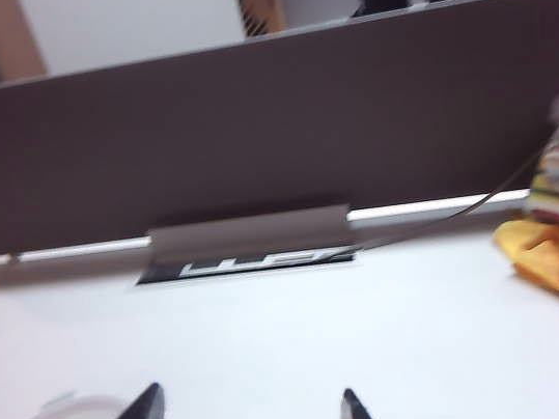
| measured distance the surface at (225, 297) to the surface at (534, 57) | 587 mm. |
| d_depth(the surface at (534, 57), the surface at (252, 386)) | 132 mm. |
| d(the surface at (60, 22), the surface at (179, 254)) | 1535 mm. |
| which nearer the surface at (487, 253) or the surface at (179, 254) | The surface at (487, 253). |
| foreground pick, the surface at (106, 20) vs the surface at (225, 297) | The surface at (225, 297). |
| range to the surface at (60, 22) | 1950 mm. |
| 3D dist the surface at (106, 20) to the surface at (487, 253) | 1810 mm. |
